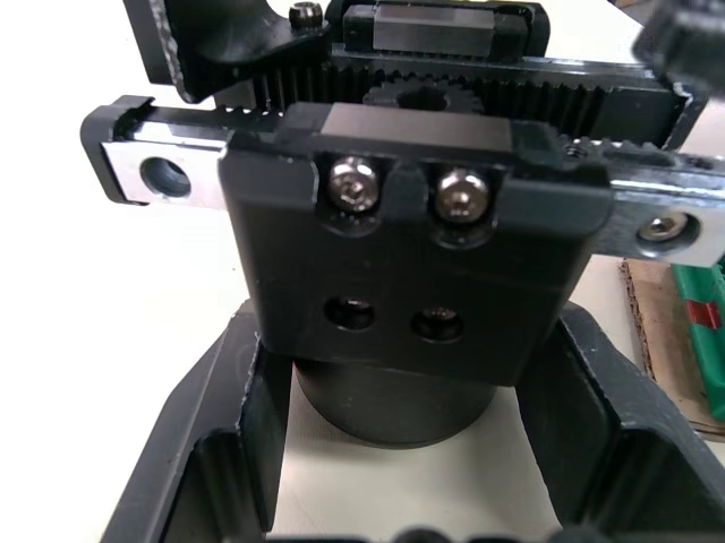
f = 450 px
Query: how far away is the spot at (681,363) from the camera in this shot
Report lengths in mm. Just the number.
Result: 99
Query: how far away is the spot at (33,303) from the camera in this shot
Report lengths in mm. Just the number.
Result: 109
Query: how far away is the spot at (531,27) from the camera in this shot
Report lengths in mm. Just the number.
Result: 66
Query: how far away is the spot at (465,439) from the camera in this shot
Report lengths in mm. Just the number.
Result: 89
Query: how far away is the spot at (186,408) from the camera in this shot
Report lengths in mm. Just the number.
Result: 60
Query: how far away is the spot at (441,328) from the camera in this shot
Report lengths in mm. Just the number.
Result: 56
